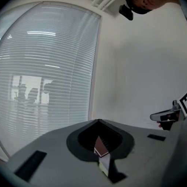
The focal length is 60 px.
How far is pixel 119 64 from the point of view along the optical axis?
0.548m

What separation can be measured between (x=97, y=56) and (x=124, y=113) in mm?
587

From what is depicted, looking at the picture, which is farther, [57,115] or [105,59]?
[105,59]

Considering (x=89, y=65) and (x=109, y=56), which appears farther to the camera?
(x=109, y=56)

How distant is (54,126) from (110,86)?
0.590 m

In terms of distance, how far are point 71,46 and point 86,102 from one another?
479 mm

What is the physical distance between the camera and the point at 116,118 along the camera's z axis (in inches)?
21.29

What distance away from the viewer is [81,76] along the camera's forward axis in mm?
420

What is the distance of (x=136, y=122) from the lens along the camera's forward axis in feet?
1.132

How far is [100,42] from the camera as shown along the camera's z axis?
0.462 metres

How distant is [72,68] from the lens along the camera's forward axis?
15.00 inches

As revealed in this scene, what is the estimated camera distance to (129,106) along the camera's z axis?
0.426 m

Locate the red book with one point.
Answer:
(100, 146)

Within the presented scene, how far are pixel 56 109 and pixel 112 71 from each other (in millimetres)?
599

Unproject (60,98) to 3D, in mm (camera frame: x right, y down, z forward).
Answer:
(-228, 39, 362)

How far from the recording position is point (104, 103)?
50.1cm

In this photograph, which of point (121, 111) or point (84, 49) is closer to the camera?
point (84, 49)

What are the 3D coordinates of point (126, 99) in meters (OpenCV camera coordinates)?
(0.301, 0.056, 0.467)
